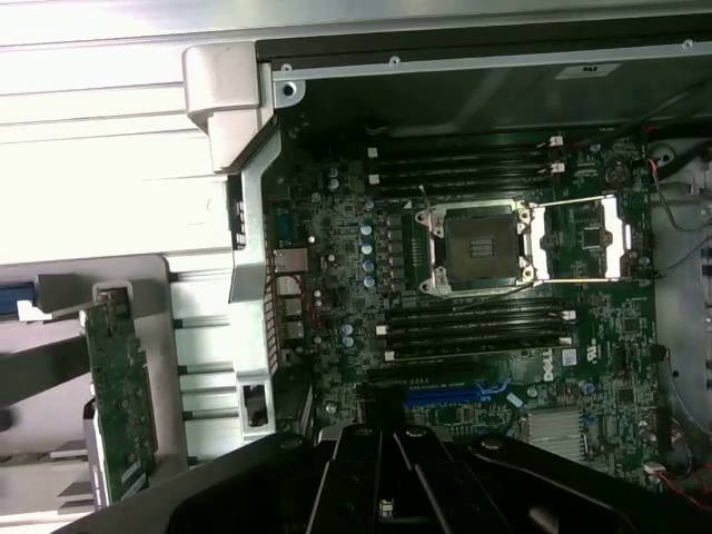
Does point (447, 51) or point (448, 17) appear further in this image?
point (448, 17)

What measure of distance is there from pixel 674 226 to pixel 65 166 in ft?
1.62

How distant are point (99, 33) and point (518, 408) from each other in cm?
46.4

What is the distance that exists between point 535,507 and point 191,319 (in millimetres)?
328

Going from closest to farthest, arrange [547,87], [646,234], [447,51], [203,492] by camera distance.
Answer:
[203,492]
[447,51]
[547,87]
[646,234]

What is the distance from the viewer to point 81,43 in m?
0.36

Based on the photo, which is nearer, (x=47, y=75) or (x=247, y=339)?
(x=247, y=339)

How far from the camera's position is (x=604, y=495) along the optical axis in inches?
3.18

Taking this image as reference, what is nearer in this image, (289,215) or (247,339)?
(247,339)

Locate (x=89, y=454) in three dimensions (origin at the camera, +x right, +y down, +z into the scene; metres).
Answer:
(-0.179, 0.123, 0.292)

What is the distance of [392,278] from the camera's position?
0.35 meters

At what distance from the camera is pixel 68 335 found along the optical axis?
1.187 ft

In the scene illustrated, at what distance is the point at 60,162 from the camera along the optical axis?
364mm

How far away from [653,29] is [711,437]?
1.110ft

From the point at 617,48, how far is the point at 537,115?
0.383 ft

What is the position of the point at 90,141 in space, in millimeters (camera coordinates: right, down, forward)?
(-221, -109, 363)

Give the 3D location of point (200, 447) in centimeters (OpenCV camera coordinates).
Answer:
(-13.2, 15.0, 37.2)

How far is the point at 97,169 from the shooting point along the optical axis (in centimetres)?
36.4

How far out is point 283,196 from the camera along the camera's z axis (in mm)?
325

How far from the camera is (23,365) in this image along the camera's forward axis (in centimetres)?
27.7

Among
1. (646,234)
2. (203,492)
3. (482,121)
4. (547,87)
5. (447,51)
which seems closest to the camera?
(203,492)

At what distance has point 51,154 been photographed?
36.3 cm

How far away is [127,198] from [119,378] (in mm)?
150
